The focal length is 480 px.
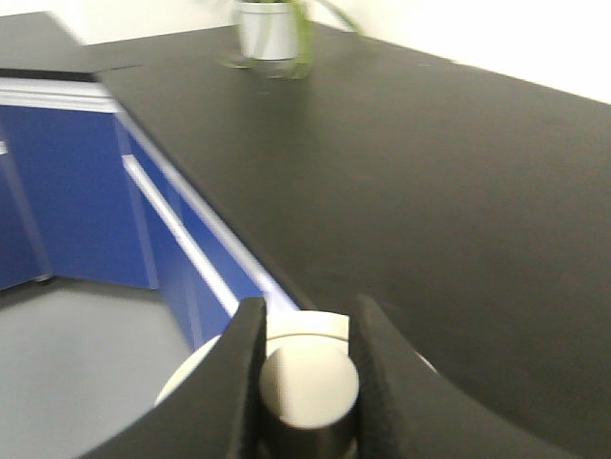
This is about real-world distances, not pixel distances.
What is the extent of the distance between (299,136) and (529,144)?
0.357m

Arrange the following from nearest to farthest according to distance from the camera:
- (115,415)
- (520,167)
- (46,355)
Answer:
(520,167)
(115,415)
(46,355)

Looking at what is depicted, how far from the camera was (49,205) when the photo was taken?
138.8 centimetres

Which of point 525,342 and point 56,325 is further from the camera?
point 56,325

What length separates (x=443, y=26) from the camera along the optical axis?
1.132 metres

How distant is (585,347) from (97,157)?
1.162m

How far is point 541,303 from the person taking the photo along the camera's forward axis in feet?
1.473

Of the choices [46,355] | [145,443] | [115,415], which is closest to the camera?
[145,443]

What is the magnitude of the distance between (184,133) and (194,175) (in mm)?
156

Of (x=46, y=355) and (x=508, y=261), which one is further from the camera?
(x=46, y=355)

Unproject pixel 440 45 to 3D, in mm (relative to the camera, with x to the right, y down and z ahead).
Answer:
(328, -447, 1154)

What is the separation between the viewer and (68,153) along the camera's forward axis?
1253 mm

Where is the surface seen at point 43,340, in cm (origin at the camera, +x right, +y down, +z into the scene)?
(-78.9, 33.5, 146.1)

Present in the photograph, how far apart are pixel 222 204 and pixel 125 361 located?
0.979 m

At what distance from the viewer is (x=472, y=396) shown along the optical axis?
36.9 cm

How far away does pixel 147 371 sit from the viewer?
135.9 centimetres

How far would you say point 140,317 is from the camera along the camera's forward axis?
1537 millimetres

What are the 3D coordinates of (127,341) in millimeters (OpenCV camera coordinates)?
(-534, 337, 1453)

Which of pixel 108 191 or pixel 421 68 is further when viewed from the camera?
pixel 108 191

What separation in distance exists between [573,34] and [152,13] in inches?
43.12

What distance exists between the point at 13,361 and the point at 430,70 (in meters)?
1.381

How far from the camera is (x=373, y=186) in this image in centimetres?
63.5

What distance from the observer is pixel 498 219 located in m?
0.566
